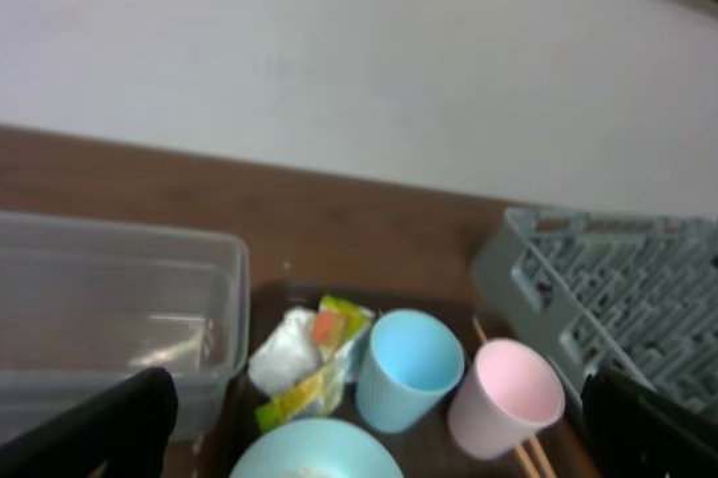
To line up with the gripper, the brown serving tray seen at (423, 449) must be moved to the left in this image.
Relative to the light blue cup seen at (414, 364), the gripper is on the left.
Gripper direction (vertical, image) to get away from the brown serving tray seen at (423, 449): up.
